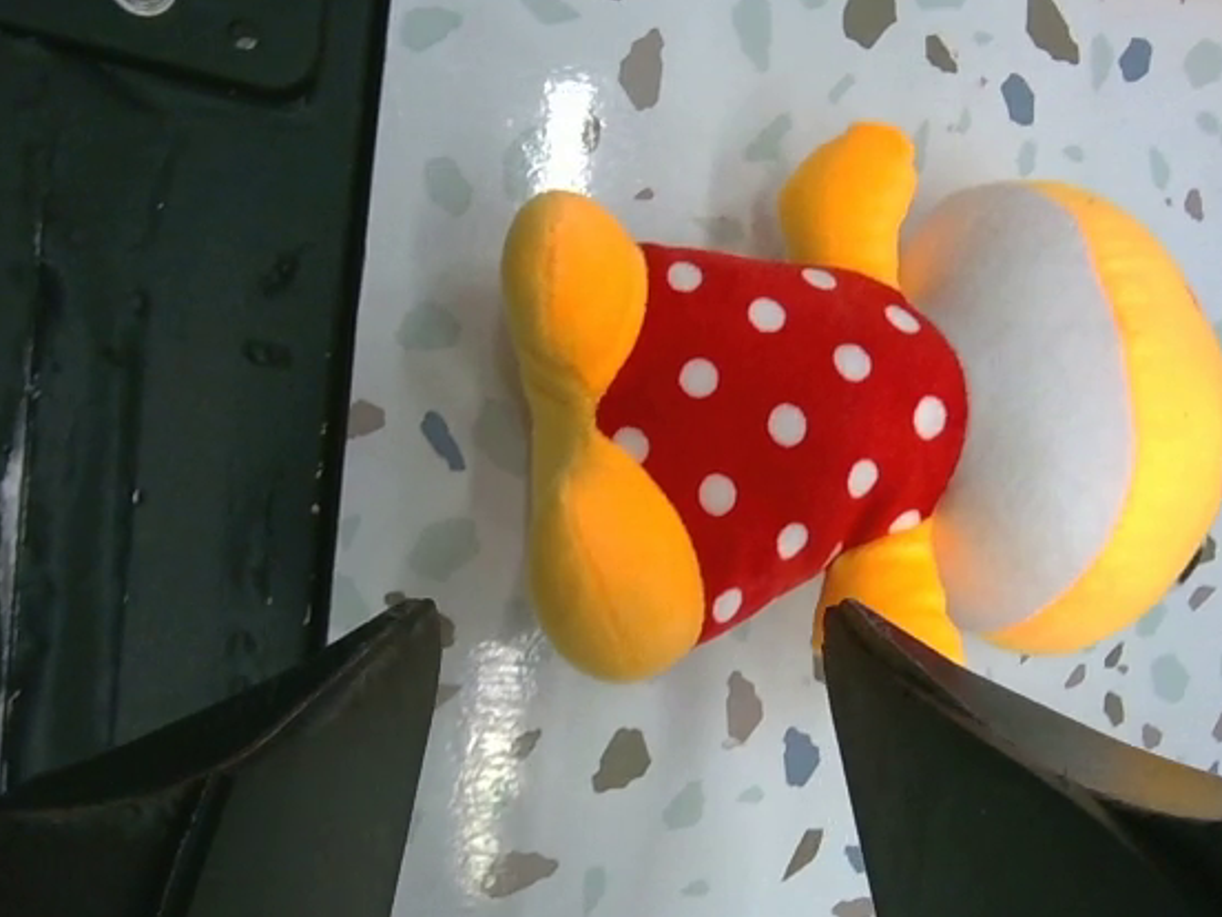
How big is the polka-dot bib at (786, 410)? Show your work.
Real span ≈ 7.1 cm
Edge pixels: (709, 252), (853, 547)
Span in pixels = √((853 − 709)² + (547 − 252)²) = 328 px
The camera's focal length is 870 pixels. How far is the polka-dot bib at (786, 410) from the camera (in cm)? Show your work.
Distance = focal length × real span ÷ span in pixels = 870 × 7.1 ÷ 328 = 18.8 cm
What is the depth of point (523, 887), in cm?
23.5
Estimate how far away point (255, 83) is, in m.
0.19
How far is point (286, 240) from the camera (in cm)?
19.8
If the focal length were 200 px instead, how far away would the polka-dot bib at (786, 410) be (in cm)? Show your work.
Distance = focal length × real span ÷ span in pixels = 200 × 7.1 ÷ 328 = 4.3 cm
